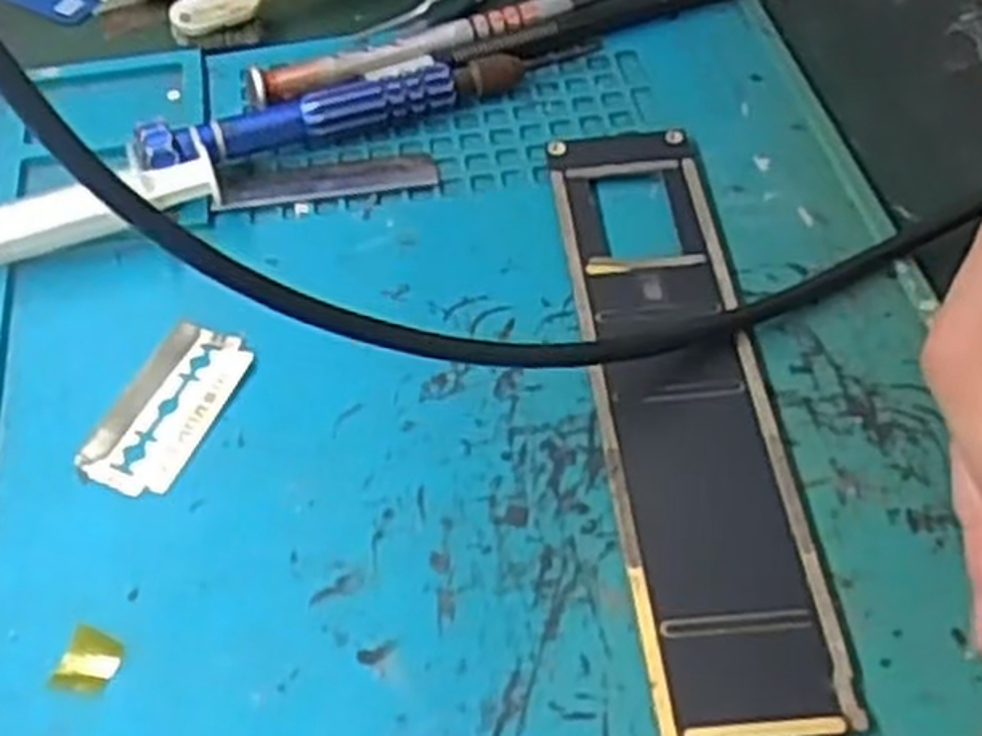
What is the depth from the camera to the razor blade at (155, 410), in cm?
25.1
